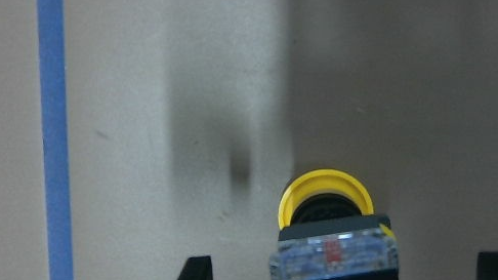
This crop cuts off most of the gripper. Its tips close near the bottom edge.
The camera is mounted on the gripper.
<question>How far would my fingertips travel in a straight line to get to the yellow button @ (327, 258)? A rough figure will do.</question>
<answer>Around 3 centimetres, I'd say.</answer>
